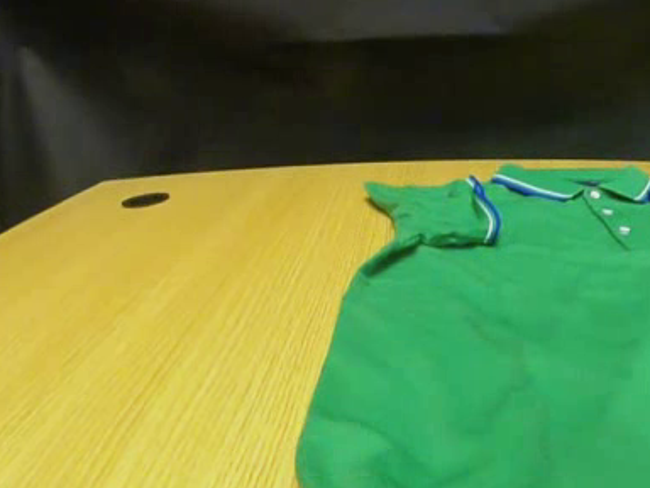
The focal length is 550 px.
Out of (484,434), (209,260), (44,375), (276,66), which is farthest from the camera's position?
(276,66)

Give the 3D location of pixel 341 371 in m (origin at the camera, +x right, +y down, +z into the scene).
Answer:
(0.007, 0.062, 0.226)

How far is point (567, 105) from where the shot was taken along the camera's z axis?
615mm

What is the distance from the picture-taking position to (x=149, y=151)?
74.0cm

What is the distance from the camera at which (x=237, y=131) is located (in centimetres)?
71.0

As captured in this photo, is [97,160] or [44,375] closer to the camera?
[44,375]

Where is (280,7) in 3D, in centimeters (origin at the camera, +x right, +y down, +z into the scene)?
(-6.0, -34.2, 63.1)

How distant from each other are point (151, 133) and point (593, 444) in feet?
2.33

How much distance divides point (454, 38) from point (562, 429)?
0.57m

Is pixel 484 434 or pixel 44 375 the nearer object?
pixel 484 434

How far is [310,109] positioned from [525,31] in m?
0.29

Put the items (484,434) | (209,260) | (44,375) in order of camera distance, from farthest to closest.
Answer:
(209,260) → (44,375) → (484,434)

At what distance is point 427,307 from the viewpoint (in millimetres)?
273

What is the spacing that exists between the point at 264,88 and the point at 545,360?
1.895 ft

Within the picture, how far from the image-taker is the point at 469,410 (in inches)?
7.60

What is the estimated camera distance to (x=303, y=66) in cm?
66.2

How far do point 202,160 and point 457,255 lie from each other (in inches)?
19.45

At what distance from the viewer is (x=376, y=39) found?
627 millimetres

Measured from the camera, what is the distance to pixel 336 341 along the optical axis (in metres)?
0.25

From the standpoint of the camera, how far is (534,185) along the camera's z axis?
43.7 centimetres

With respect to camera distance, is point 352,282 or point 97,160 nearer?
point 352,282

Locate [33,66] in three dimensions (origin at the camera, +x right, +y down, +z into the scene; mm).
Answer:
(-449, -321, 715)

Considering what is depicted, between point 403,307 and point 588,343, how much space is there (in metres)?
0.10
